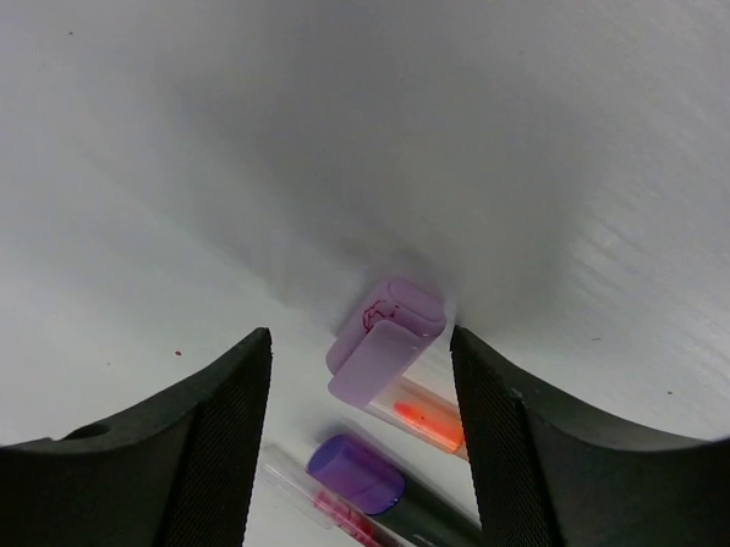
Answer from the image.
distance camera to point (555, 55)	98 millimetres
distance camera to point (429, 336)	134 millimetres
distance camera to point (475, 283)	136 millimetres
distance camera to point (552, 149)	109 millimetres
